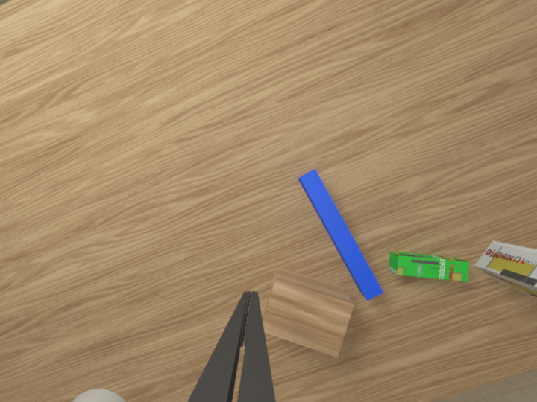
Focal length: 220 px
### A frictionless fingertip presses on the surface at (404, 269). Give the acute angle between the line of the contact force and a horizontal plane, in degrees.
90 deg

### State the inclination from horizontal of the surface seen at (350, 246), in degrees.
0 deg

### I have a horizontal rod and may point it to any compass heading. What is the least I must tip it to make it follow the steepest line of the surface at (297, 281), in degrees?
90 deg

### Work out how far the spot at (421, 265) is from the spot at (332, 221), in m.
0.095 m

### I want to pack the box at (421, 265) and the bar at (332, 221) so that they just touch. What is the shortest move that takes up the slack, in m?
0.020 m

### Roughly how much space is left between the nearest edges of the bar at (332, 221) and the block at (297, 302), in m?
0.014 m

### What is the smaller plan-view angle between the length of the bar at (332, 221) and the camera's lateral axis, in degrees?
61 deg

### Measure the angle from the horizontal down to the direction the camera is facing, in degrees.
85 deg

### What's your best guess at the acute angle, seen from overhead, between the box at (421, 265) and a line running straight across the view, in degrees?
5 deg

